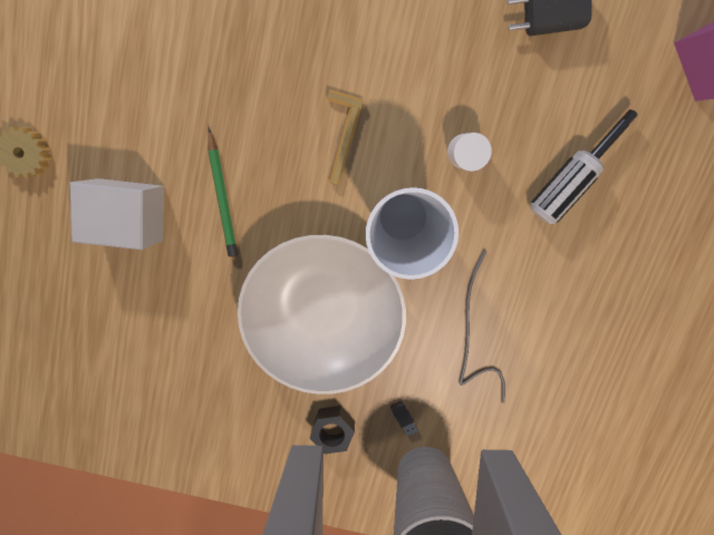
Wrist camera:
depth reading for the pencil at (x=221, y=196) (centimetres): 43
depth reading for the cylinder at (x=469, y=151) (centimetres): 40
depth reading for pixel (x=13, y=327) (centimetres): 48
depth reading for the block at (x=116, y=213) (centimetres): 40
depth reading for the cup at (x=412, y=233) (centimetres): 44
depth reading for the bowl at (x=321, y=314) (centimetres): 46
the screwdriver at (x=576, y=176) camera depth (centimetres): 41
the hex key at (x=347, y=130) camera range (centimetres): 42
